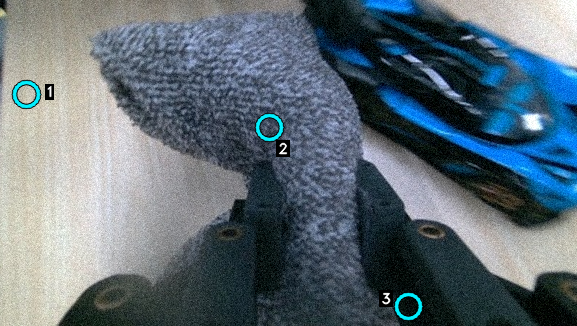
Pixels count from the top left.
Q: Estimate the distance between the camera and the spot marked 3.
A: 6.6 cm
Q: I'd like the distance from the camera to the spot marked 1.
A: 19.6 cm
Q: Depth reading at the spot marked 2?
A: 8.9 cm
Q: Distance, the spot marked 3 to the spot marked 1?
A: 24.4 cm
